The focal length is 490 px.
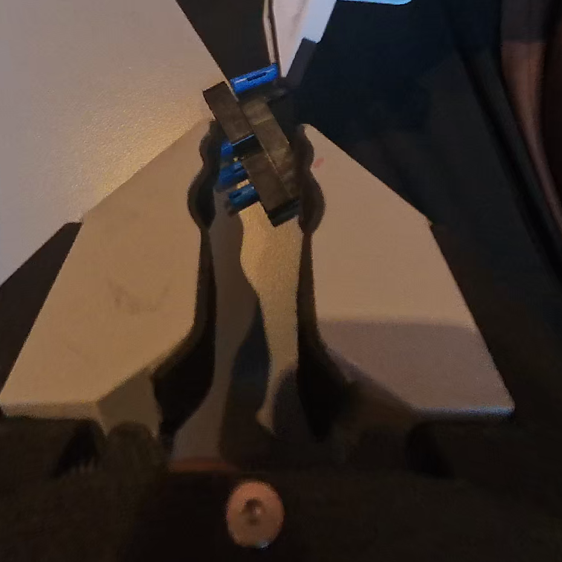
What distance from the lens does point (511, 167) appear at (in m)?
0.246

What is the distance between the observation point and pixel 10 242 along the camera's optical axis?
144mm

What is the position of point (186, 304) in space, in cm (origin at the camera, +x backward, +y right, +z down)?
(-8.0, -1.5, 0.3)

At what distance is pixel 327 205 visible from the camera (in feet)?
0.323

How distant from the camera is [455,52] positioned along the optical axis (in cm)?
24.3

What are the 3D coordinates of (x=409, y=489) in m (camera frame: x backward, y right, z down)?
(-0.059, 0.013, 0.021)

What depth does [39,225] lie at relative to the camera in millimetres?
145

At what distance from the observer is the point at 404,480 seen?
2.34 inches

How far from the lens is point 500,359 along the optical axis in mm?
75

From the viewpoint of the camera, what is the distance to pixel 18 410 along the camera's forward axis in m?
0.067

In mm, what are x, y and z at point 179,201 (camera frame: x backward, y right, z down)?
(-98, -21, -17)

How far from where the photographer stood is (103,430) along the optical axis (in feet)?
0.221

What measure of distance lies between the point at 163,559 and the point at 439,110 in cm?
24.3
